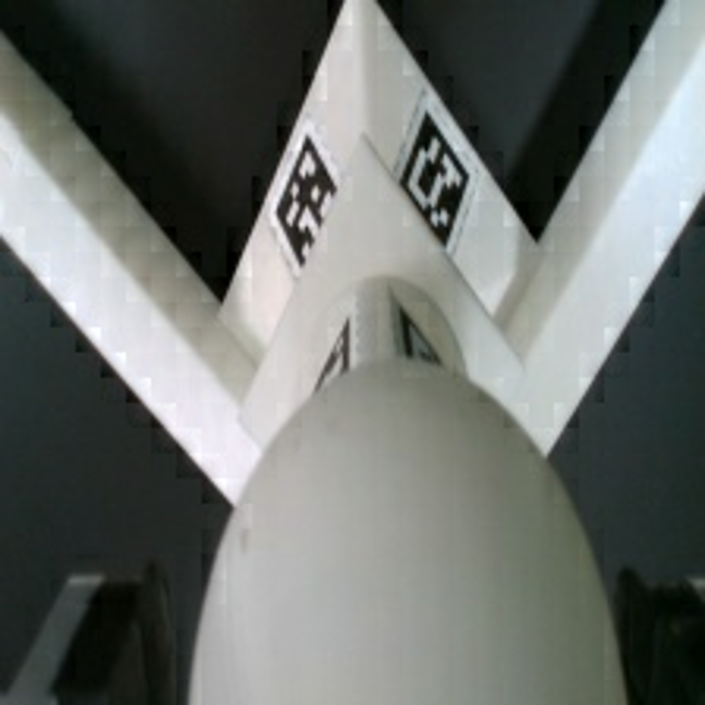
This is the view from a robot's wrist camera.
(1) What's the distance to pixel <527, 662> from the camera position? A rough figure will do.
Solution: 0.06 m.
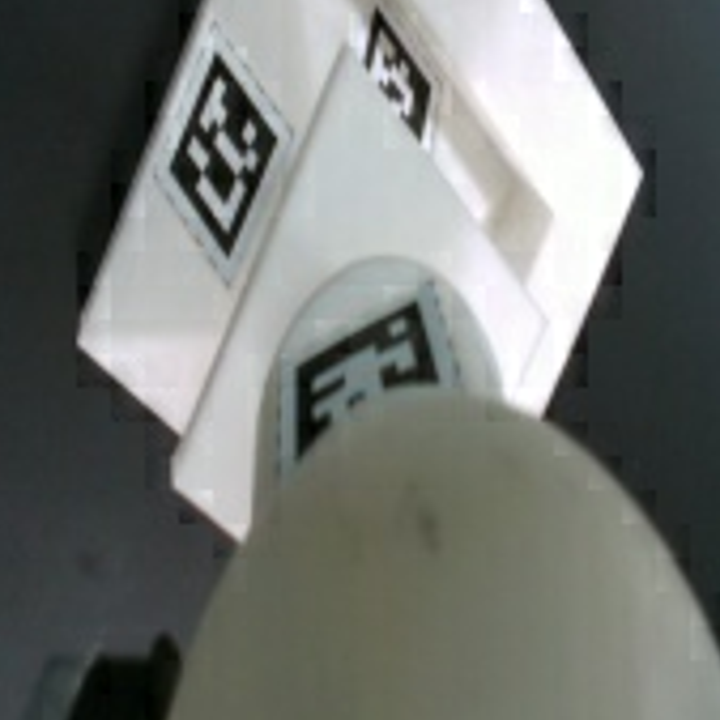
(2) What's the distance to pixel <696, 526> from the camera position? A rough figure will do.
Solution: 0.26 m.
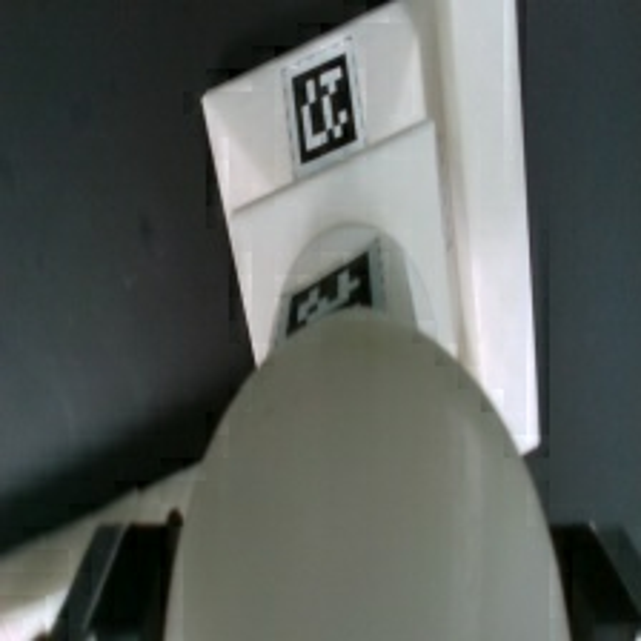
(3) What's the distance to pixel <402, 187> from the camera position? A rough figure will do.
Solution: 0.12 m.
